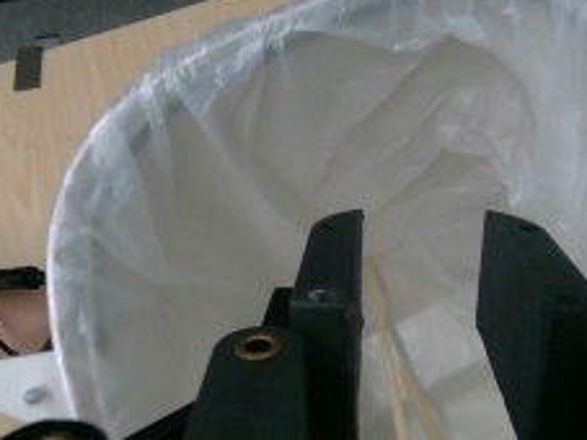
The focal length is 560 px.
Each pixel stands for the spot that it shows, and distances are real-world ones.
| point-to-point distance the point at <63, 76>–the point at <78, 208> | 37.9 centimetres |
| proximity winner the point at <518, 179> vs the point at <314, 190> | the point at <518, 179> |
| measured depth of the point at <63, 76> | 50.7 centimetres |
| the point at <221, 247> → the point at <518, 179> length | 13.0 centimetres |
